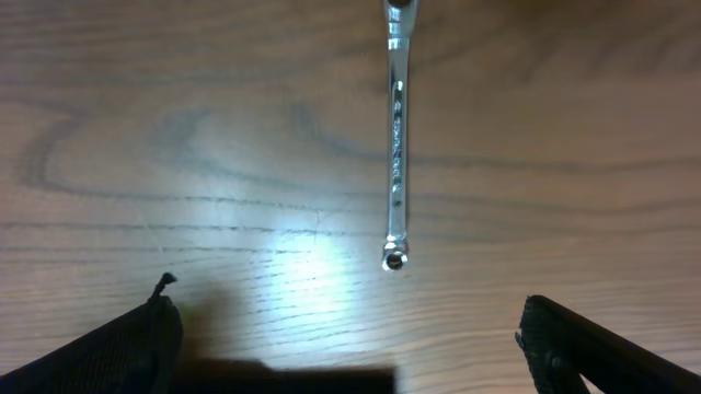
### Tell me how far the end effector's fingertips are from the silver wrench at (402, 29). Give it in millimeters.
Around 150mm, I'd say.

